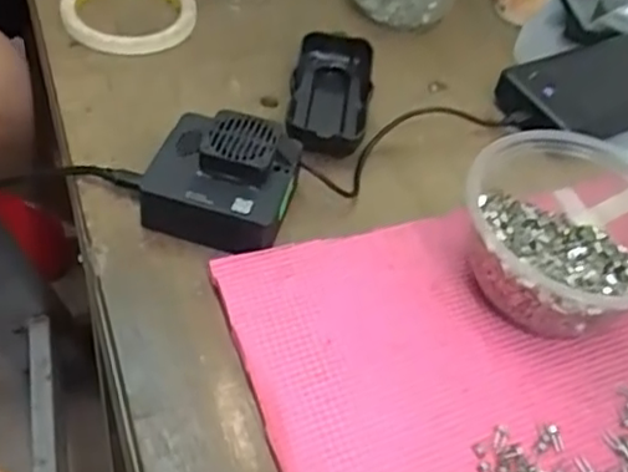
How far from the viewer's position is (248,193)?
421 mm

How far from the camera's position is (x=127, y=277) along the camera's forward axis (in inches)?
16.49

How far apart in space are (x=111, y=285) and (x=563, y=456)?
24.4cm

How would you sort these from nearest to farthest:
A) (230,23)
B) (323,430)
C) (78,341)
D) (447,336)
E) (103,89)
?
(323,430), (447,336), (103,89), (230,23), (78,341)

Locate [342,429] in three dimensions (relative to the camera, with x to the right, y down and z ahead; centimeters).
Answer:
(1.3, 9.0, 36.6)

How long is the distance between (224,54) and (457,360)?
280mm

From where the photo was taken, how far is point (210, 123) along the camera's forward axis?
17.22 inches

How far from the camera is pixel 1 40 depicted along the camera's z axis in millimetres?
730

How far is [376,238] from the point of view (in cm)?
44.2

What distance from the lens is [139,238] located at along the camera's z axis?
1.419 feet

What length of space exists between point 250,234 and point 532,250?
6.12 inches

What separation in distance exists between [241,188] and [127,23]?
0.654 ft

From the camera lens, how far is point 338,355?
0.390 m

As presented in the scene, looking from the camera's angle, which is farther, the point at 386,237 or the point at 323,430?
the point at 386,237

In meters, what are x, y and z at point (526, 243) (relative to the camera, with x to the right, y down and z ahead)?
(0.118, 0.004, 0.431)

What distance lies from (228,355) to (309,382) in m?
0.044

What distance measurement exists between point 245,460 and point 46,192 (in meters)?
0.648

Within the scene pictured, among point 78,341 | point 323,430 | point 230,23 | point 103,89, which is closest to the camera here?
point 323,430

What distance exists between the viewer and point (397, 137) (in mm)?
501

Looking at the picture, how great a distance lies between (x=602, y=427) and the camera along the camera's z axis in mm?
380

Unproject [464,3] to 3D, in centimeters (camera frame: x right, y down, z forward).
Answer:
(12.3, -19.1, 62.4)

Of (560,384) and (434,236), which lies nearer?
(560,384)

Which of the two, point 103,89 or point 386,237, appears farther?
point 103,89
